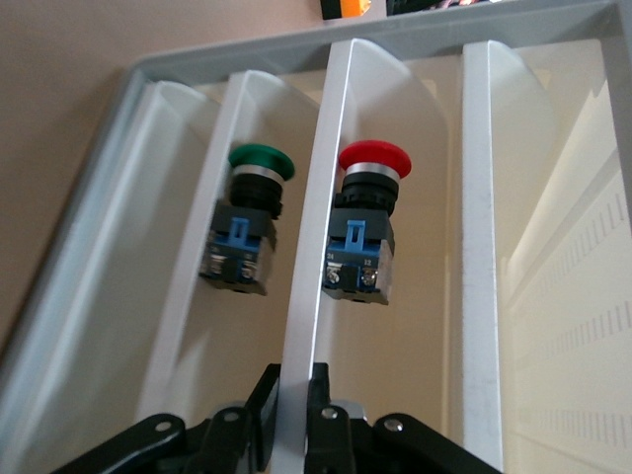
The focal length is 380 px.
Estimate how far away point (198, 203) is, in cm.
18.5
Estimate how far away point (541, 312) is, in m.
0.309
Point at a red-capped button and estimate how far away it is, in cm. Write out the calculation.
Pixel: (380, 152)
Edge pixels: (341, 152), (410, 161)
Apparent size = √((410 − 341)² + (161 − 152)²) = 70 px
True size ≈ 3.3 cm
Distance from the camera = focal length × true size ÷ apparent size = 380 × 3.3 ÷ 70 = 17.9 cm
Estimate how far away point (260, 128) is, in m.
0.222
